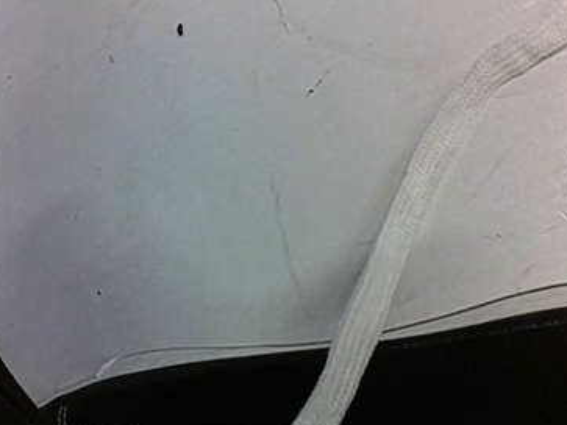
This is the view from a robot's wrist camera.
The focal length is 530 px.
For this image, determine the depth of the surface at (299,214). 15.4 centimetres from the camera.
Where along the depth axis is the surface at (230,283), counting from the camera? Somewhere near 16.5 centimetres.
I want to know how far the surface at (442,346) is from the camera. It's about 10.4 centimetres away.
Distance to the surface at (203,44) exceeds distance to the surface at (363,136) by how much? Looks like 2.8 centimetres.
